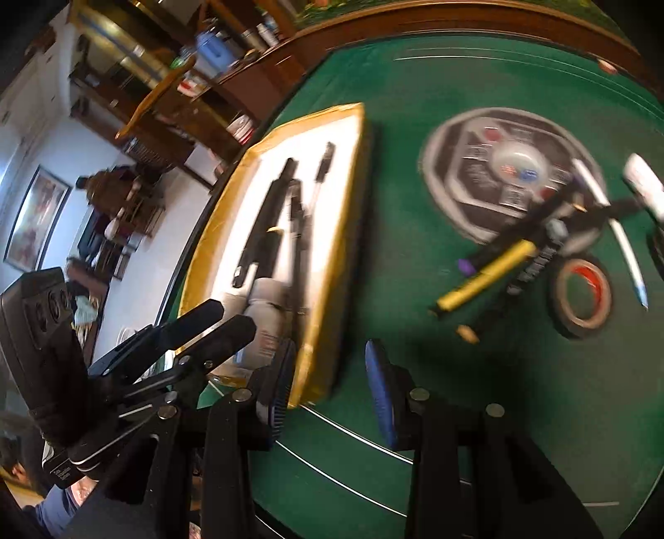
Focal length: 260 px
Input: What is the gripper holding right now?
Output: Nothing, its jaws are open
Input: Find the real distance, not the image one, between the yellow marker @ 486,278 and the surface at 185,251. Answer in centimeters. Spell it out.
Output: thirty-nine centimetres
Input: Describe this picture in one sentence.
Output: A black two-fingered gripper is over a green tabletop that has a yellow-edged box holding dark pens and a bottle, a group of markers, a roll of tape and a round grey object, with a room in the background.
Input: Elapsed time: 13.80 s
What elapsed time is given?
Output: 13.80 s
Input: Say the depth of the surface at 450,348. Answer in centimeters. Spell it out.
Output: sixteen centimetres
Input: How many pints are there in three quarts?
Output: 6 pints
